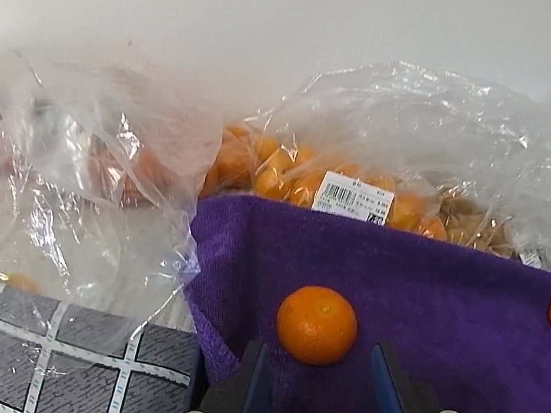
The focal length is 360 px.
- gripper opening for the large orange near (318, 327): 4 cm
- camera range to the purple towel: 23 cm
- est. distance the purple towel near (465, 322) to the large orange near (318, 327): 12 cm
